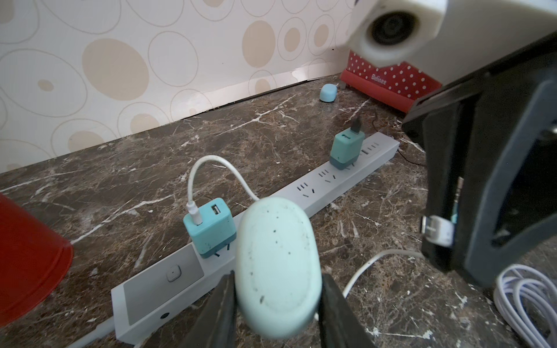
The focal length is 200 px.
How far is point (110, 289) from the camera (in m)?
0.209
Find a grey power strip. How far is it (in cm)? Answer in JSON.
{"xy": [319, 187], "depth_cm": 26.7}
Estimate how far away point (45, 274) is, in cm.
20.0
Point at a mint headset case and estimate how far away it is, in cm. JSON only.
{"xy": [276, 265], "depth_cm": 8.2}
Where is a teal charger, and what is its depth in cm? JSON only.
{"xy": [211, 232], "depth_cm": 17.9}
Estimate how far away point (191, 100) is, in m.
0.497
